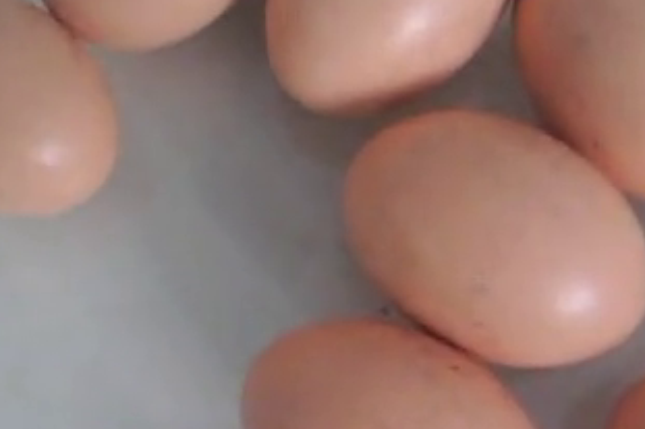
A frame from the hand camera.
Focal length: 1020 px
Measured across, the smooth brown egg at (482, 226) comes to 0.04 metres.
